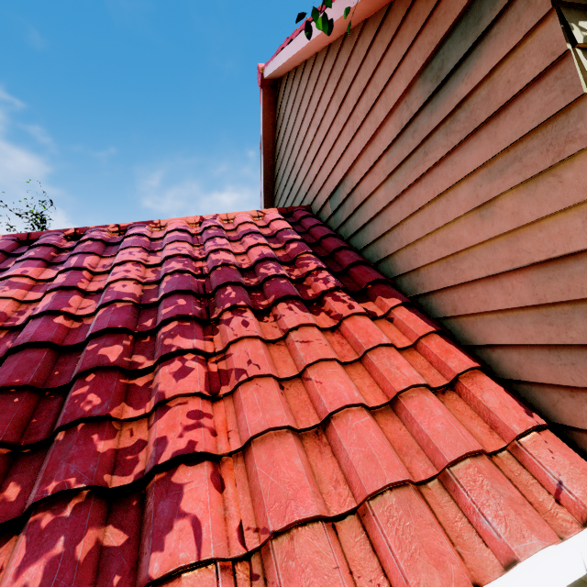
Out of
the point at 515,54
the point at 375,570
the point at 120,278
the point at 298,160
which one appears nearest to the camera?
the point at 375,570

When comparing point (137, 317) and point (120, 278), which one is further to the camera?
point (120, 278)

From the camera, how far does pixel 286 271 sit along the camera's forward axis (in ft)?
11.2

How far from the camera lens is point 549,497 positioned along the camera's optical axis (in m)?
1.54

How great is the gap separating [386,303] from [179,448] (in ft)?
6.83

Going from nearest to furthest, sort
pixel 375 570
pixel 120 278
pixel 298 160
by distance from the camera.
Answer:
pixel 375 570
pixel 120 278
pixel 298 160

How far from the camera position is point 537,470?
163 cm

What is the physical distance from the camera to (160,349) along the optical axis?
2279 mm

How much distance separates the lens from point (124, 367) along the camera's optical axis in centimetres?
217

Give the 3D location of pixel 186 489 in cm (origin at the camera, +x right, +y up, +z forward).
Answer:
(-54, -99, 148)

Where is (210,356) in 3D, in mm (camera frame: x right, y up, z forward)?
(-667, -505, 2357)

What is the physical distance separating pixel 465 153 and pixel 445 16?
3.19 ft

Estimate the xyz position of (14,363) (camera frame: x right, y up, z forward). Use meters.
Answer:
(-2.04, -0.51, 2.14)

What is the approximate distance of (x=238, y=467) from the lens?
166cm

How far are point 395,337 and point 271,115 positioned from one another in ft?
18.6

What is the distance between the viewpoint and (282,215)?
16.4ft

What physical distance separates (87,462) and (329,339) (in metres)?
1.77

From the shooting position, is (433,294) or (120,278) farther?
(120,278)

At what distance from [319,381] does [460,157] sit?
1944mm

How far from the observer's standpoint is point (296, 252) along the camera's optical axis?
3654mm

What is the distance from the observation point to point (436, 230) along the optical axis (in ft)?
8.33

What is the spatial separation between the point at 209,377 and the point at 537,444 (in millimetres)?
2101
